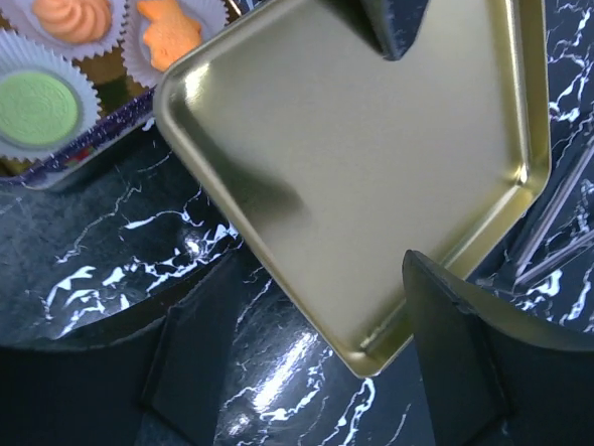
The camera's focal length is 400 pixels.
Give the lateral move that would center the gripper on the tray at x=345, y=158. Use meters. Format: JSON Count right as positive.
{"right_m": 0.010}
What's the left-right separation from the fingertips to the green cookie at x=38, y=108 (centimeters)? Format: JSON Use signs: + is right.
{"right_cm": -16.9}
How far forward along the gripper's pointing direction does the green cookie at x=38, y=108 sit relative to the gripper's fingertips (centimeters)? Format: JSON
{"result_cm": 11.4}
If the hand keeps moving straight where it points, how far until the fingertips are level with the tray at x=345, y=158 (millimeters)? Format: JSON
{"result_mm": 40}
